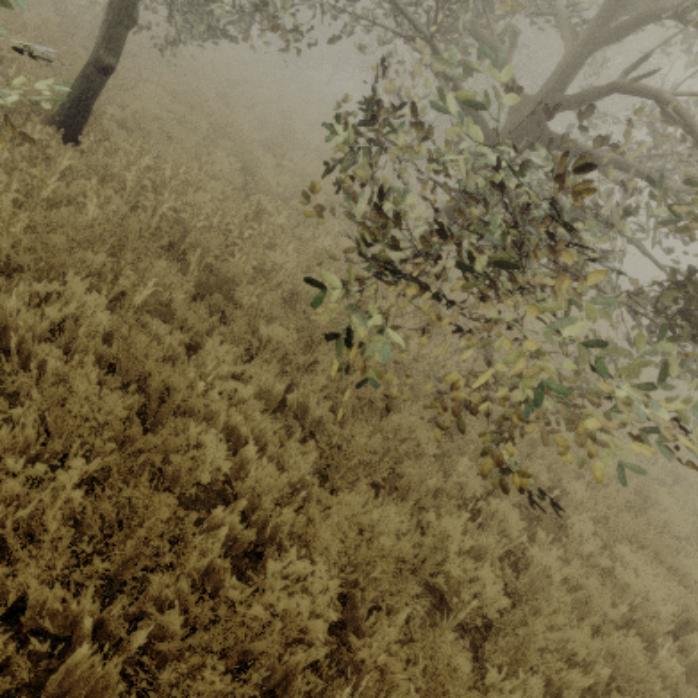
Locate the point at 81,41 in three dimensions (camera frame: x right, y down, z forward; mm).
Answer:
(-6452, -7374, 12339)

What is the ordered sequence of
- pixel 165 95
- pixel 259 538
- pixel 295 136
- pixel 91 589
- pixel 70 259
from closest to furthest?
1. pixel 91 589
2. pixel 259 538
3. pixel 70 259
4. pixel 165 95
5. pixel 295 136

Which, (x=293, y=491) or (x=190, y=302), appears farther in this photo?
(x=190, y=302)

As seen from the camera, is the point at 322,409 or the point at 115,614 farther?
the point at 322,409

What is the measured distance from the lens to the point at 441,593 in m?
5.43

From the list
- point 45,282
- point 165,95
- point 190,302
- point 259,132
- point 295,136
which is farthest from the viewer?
point 295,136

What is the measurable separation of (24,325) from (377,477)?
3.29m

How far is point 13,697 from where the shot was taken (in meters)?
3.01

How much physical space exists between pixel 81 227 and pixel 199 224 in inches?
75.9

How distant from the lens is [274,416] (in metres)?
5.98

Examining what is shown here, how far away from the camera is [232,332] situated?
6.34 metres

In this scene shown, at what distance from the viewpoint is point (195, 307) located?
6.14 metres

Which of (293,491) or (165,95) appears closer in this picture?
(293,491)

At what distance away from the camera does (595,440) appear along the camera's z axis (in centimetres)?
430

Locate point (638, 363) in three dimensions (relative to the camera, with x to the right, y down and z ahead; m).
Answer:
(2.29, 0.07, 4.83)

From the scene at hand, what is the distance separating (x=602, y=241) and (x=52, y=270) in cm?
539

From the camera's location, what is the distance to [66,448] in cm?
405

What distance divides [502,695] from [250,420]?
272 cm

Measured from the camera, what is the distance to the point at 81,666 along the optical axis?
3022mm

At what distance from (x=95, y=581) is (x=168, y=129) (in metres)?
8.96

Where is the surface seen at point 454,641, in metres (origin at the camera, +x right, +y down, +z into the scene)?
(0.81, 2.29, 5.08)

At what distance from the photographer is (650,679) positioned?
5.30m

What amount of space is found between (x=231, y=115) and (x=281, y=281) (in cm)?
801
